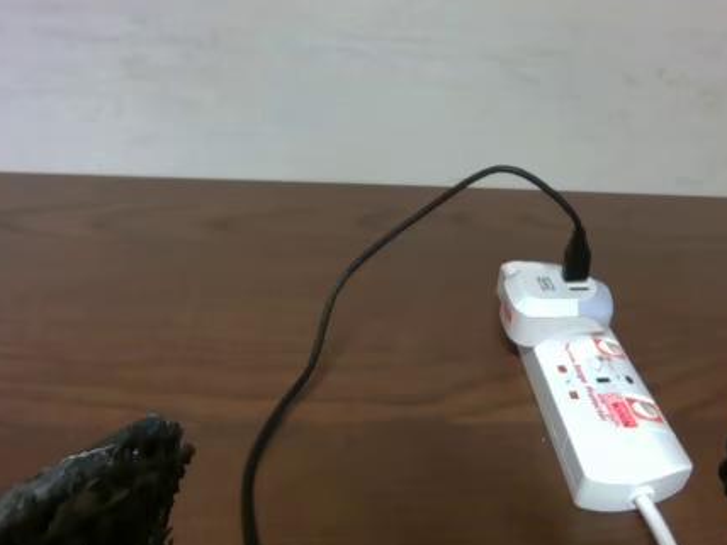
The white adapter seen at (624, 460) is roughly 6.2 cm across.
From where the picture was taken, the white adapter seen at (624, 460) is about 27.6 cm away.
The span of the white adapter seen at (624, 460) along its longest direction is 15.8 cm.
